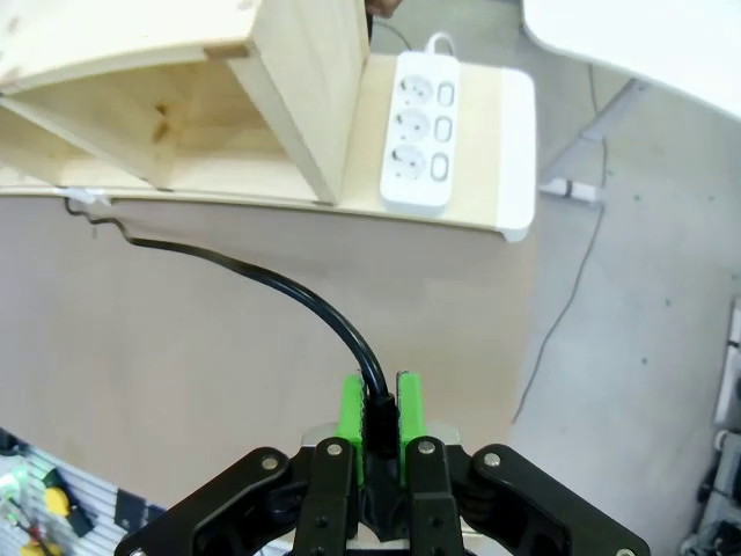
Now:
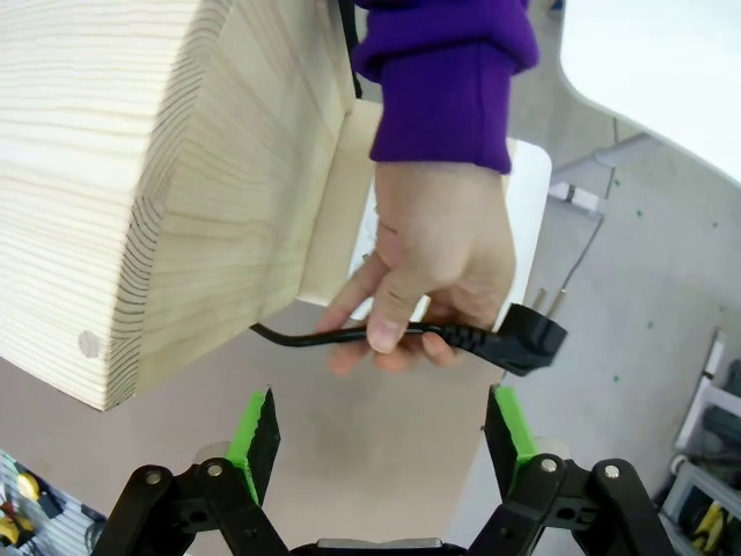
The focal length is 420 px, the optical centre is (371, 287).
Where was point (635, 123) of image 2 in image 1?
[604, 61]
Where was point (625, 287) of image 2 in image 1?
[637, 270]
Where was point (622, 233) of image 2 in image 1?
[624, 219]
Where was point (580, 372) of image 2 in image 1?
[608, 359]
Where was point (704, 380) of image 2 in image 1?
[731, 349]
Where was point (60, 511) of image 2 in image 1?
[91, 527]
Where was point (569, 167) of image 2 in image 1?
[560, 156]
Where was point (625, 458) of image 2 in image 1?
[668, 441]
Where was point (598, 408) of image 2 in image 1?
[632, 393]
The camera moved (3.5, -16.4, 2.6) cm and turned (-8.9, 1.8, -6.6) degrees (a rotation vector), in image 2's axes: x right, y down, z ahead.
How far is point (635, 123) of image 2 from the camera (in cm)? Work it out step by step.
Same point in image 1: (604, 61)
Lens distortion: too large to triangulate
Estimated depth ≈ 43.7 cm
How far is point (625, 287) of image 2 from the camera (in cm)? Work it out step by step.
Same point in image 1: (637, 270)
Lens distortion: too large to triangulate
Estimated depth ≈ 135.4 cm
